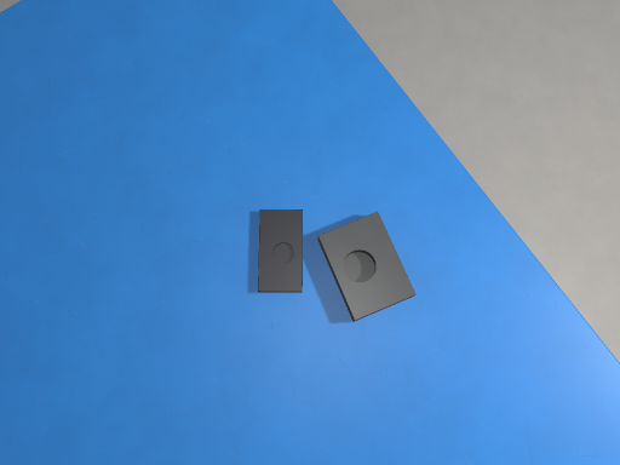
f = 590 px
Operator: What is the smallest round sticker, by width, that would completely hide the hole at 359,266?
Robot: 3.4 cm
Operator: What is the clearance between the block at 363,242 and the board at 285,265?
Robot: 1.6 cm
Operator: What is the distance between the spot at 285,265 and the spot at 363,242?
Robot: 8.6 cm
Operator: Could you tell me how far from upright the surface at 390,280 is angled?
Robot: 90°
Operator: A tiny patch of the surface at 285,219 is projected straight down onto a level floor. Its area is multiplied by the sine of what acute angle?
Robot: 90°
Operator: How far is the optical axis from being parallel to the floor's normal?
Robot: 12°
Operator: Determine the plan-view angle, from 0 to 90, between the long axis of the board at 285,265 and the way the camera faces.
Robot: 1°
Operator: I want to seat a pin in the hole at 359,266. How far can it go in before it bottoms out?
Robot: 1.3 cm
